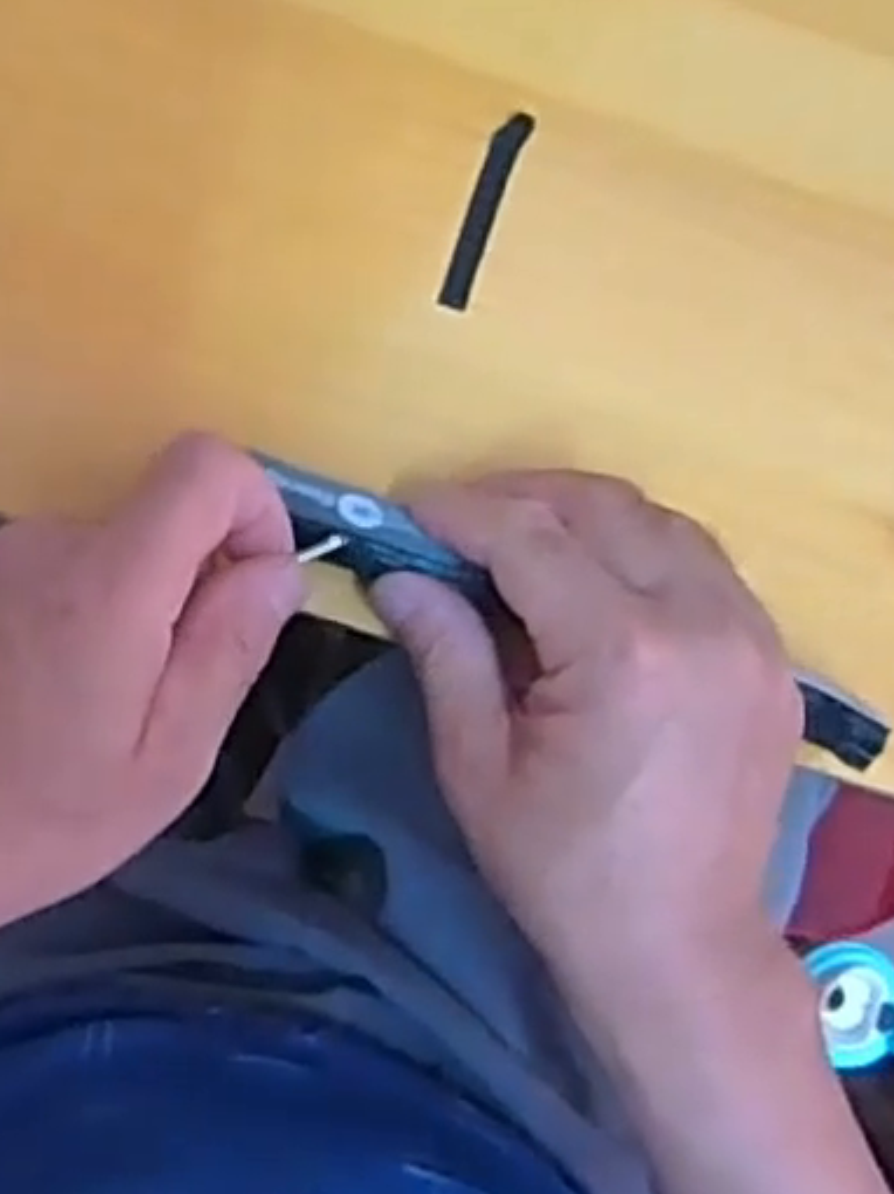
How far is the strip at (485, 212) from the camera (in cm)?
42.8
